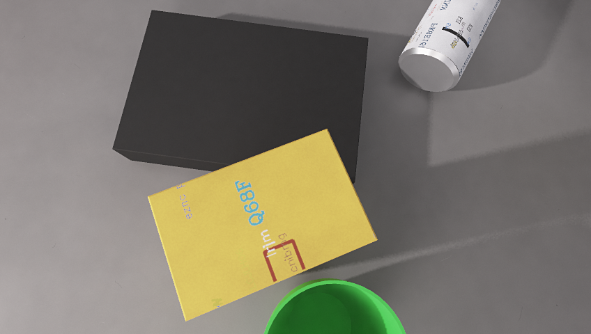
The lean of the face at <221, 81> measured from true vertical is 90°.
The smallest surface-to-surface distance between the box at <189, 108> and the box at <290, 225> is 1.1 cm.
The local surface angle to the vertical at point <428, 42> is 62°.
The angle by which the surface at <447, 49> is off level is 8°.
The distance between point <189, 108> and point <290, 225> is 22.3 cm.
